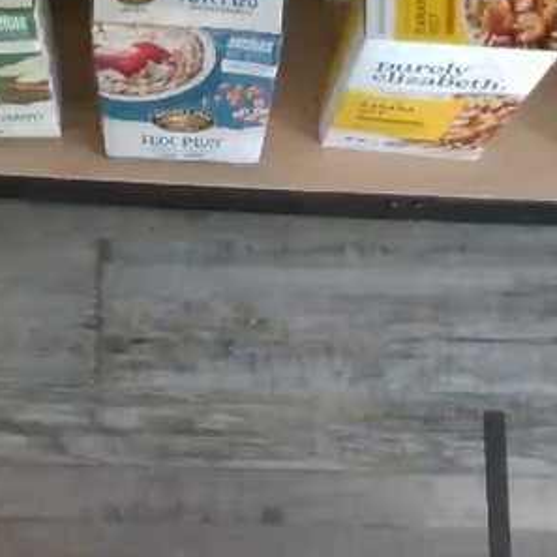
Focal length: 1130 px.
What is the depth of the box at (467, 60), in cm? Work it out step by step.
True span ~ 14.4 cm
Opposite edges: (339, 49), (548, 68)
Span in the image = sqrt((548 - 339)**2 + (68 - 49)**2) = 210 px
Distance = focal length * true span / span in the image = 1130 * 14.4 / 210 = 77.5 cm
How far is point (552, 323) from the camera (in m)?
1.001
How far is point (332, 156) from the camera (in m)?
0.934
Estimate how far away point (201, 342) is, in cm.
98.6
